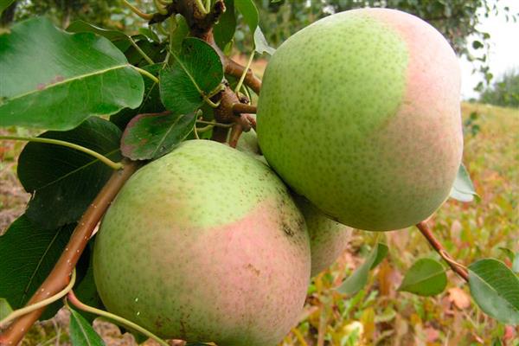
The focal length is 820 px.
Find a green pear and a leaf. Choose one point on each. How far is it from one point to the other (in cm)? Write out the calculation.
Green pear: at (364, 118), depth ≈ 29.0 cm
Leaf: at (67, 172), depth ≈ 31.8 cm
Gap across the image ≈ 11.3 cm
Depth gap = 31.8 − 29.0 = 2.8 cm
Straight-line distance = √(gap across the image² + depth gap²) = √(11.3² + 2.8²) = 11.6 cm
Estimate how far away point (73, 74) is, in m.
0.281
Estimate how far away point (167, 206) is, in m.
0.287
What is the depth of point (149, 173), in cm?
29.9
